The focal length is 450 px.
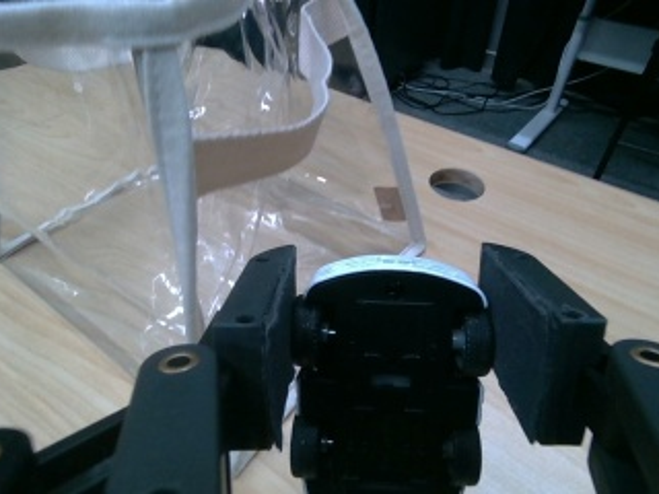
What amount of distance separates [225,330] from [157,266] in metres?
0.273

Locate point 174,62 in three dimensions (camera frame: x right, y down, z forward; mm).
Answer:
(-37, -44, 109)

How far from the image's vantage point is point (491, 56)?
200.4cm

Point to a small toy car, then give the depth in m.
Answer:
(390, 361), 0.092 m

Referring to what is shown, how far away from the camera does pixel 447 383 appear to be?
91mm

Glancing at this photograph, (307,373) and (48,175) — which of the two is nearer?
(307,373)

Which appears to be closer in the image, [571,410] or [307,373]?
[571,410]

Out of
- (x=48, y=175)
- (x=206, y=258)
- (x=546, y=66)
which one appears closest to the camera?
(x=206, y=258)

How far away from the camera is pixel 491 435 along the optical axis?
0.234m

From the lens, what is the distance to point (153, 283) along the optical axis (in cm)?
31.1

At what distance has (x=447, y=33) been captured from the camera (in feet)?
6.484

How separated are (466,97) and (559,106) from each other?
365 millimetres

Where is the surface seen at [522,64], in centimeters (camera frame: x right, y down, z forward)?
(81.9, -77.5, 185.6)

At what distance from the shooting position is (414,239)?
328 millimetres

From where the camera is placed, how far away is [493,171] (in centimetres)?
40.7

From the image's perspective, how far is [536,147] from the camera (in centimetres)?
157.4

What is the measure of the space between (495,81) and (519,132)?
0.437 metres

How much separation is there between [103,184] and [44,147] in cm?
9.5
